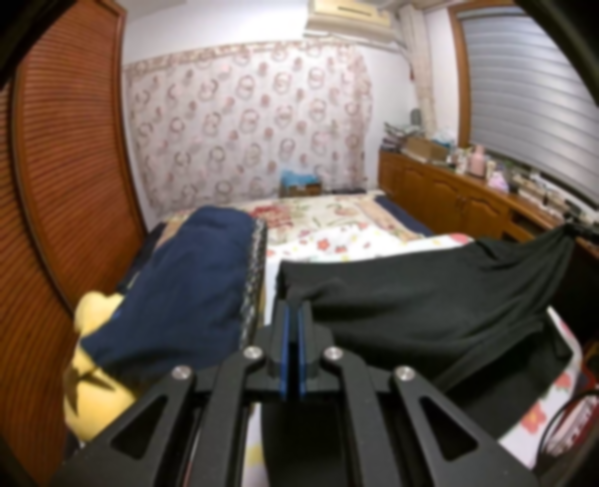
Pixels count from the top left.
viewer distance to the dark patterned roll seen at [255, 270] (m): 0.3
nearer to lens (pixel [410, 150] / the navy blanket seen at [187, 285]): navy blanket seen at [187, 285]
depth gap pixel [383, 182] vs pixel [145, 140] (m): 0.6
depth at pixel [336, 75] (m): 1.6
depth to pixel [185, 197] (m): 1.9
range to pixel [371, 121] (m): 1.9
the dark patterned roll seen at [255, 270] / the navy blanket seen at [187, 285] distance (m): 0.1
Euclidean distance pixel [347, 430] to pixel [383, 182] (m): 2.4
